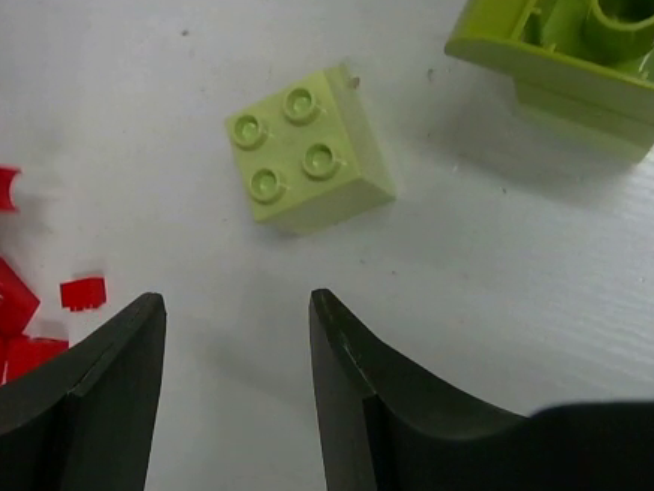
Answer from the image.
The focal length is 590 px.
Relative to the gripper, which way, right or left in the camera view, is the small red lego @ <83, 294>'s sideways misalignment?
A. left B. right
A
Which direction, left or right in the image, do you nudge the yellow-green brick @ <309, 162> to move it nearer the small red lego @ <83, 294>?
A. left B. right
A
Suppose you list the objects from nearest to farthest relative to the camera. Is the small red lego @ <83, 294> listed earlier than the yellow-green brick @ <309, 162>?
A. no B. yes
A
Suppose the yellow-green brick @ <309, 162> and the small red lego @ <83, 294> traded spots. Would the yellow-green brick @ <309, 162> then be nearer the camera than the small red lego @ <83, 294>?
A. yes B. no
B
